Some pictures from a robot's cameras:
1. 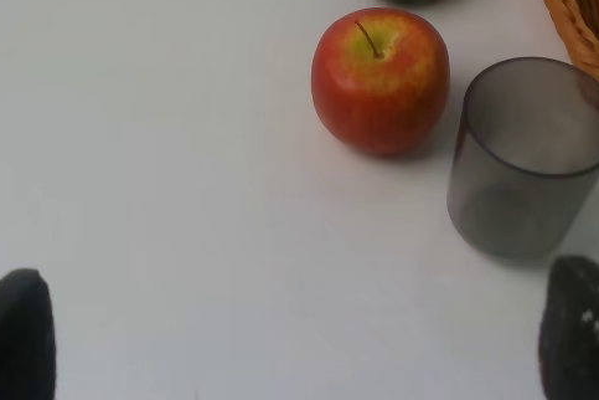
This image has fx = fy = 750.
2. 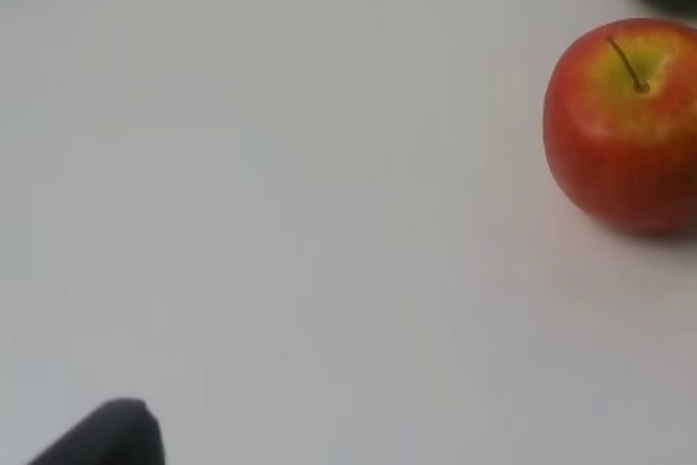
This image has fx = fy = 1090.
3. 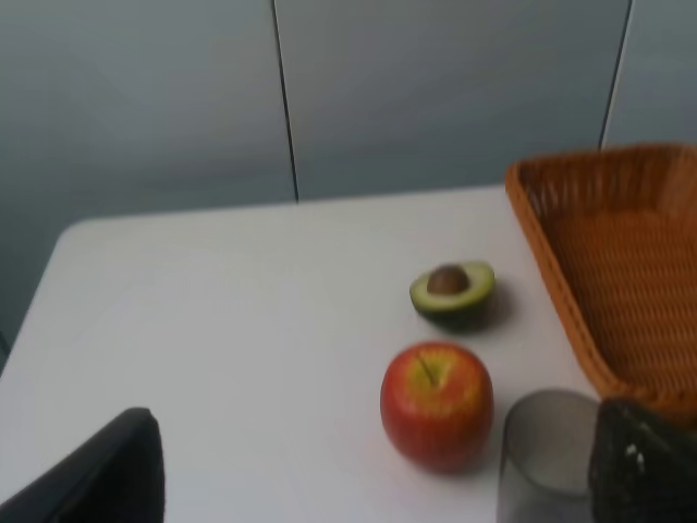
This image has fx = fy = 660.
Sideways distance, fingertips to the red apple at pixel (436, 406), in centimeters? 5.1 cm right
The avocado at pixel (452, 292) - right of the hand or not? Yes
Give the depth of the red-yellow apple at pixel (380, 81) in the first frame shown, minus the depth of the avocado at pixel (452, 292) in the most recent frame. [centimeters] -14.2 cm
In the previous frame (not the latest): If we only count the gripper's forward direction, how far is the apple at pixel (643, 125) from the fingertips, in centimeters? 27.0 cm
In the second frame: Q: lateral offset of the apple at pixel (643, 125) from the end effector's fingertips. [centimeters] 5.5 cm right
